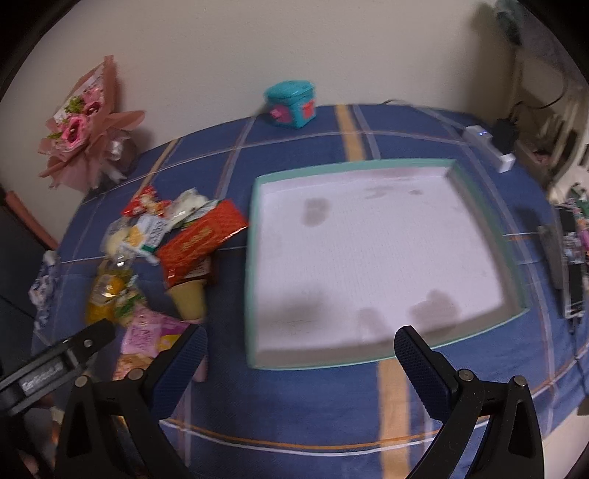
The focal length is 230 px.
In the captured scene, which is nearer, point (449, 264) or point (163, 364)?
point (163, 364)

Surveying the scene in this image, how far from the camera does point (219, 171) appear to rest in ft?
1.140

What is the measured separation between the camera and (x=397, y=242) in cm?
22.9

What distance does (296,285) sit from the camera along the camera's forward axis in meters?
0.225

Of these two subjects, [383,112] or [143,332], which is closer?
[143,332]

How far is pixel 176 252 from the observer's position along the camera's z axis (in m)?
0.228

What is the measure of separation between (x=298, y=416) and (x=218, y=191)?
0.314 metres

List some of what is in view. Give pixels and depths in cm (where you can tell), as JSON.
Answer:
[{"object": "bouquet", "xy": [83, 125]}, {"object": "teal tin", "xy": [292, 103], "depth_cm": 33.5}, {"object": "tray", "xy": [254, 235], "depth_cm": 24.0}, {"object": "blue plaid cloth", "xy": [294, 405], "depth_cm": 16.8}]

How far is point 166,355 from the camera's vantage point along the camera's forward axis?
7.3cm

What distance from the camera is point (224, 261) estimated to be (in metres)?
0.256

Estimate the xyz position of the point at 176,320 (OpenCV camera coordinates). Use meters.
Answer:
(-0.120, 0.061, 0.195)

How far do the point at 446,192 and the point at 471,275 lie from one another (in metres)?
0.126

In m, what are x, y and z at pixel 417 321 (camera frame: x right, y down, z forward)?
(0.112, 0.058, 0.186)

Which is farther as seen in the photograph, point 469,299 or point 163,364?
point 469,299

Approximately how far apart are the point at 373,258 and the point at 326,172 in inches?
4.90

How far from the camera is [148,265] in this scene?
275 mm

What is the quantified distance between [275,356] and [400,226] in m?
0.192

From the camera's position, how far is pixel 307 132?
0.368m
